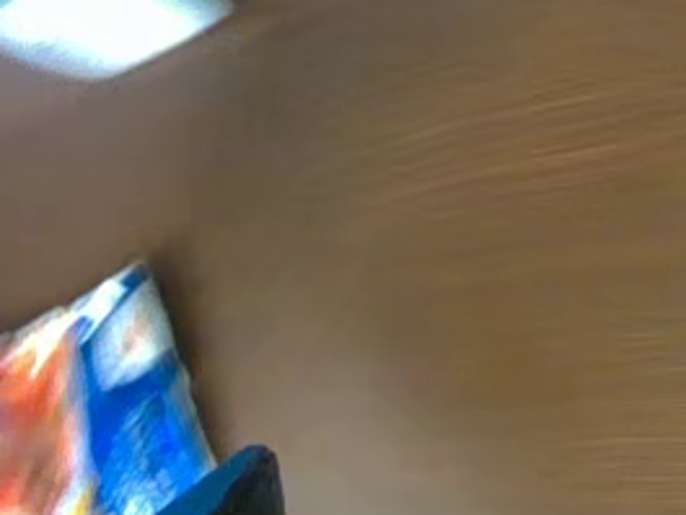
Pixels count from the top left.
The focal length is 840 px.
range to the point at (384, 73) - 0.367 m.
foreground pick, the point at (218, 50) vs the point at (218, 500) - The point at (218, 500).
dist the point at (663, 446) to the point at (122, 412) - 0.279 m.
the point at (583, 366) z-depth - 0.314 m.
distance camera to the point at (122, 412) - 0.463 m.
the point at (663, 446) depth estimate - 0.296 m.
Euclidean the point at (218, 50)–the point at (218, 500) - 0.370 m.
